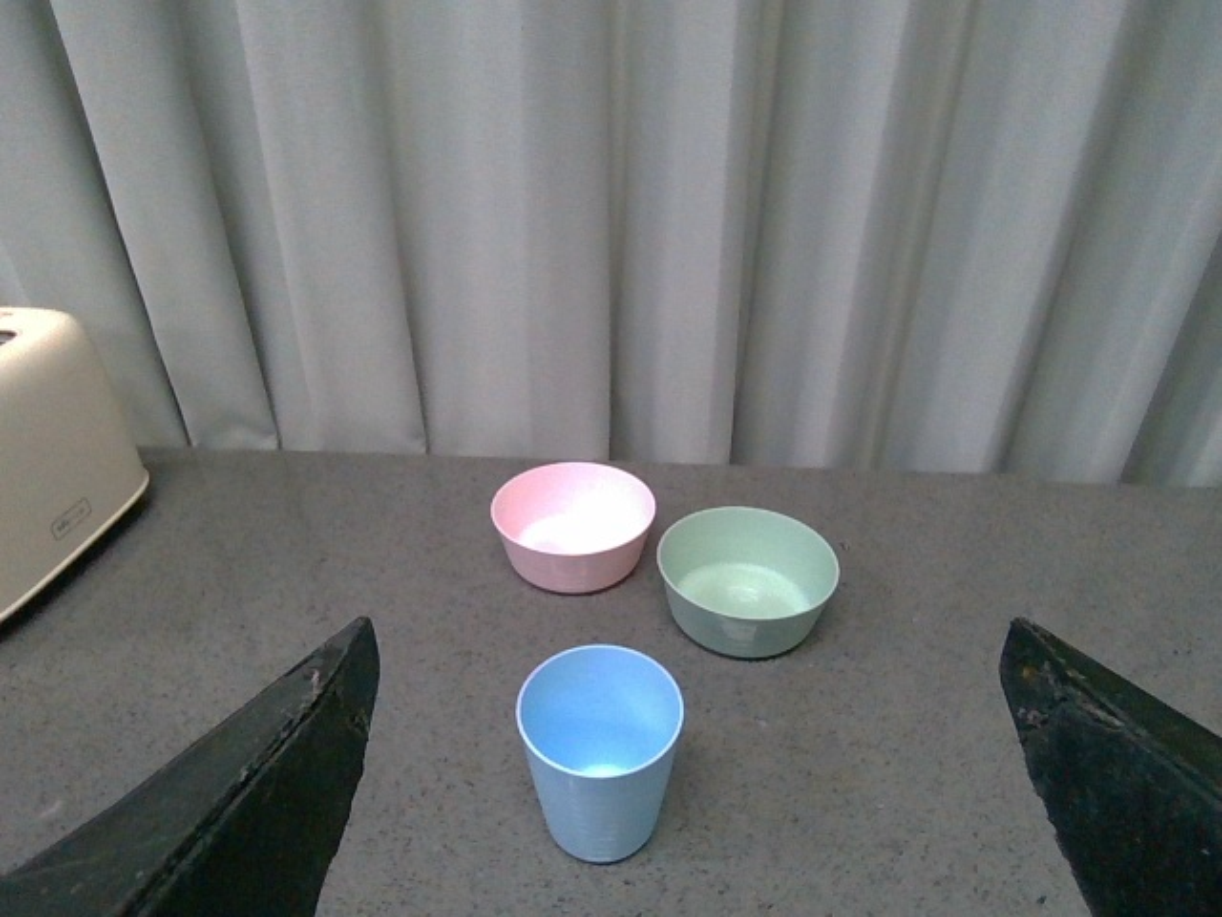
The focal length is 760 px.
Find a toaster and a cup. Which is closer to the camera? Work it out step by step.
Toaster: pixel (73, 472), depth ≈ 55.0 cm
Cup: pixel (600, 707), depth ≈ 39.5 cm
Comparison: 39.5 < 55.0
Closer to the camera: cup
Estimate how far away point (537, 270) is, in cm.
60.9
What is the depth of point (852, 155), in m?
0.577
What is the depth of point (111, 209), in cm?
61.2
